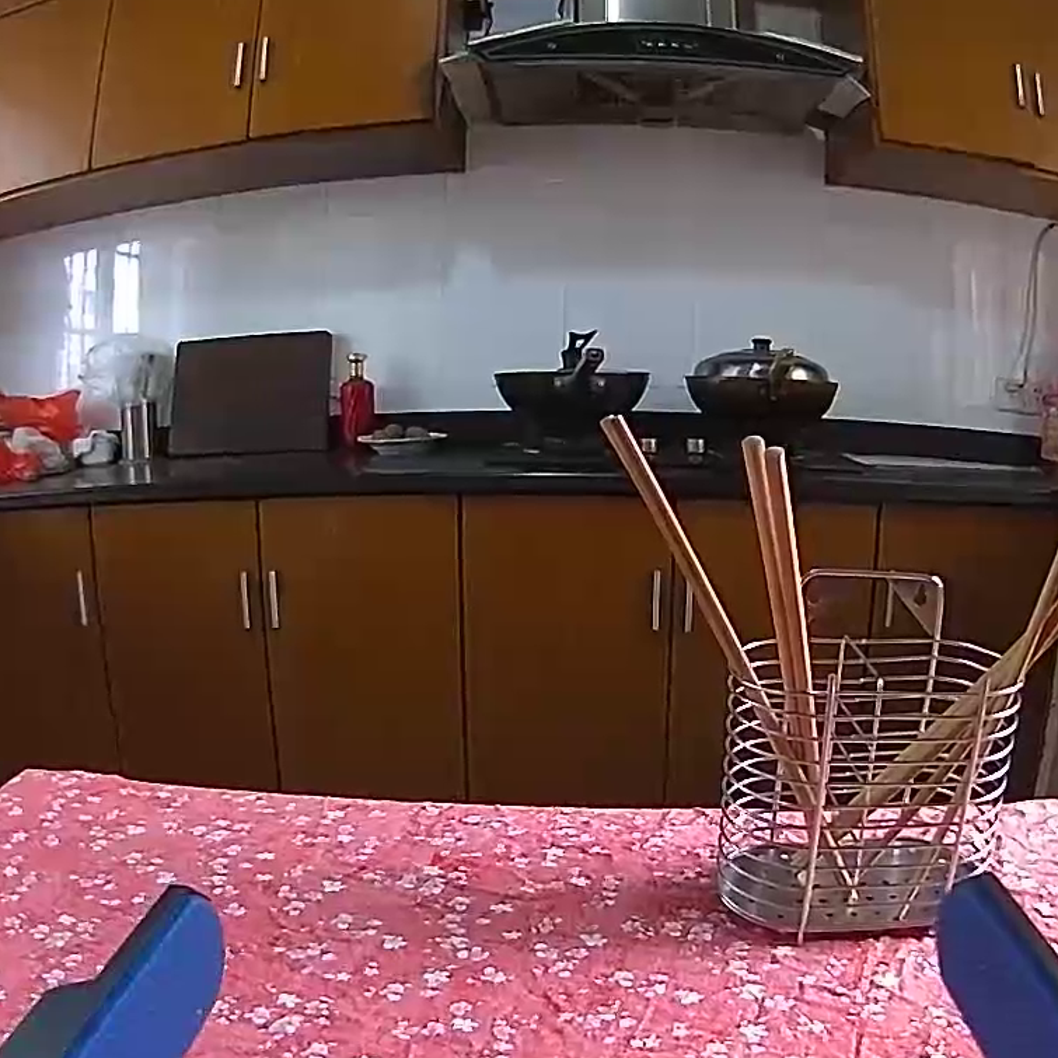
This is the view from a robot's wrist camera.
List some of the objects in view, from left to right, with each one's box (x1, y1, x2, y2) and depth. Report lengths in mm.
1. red bottle: [338, 353, 377, 446]; 1913 mm
2. black wok: [495, 370, 650, 439]; 1625 mm
3. black wok: [687, 374, 838, 440]; 1654 mm

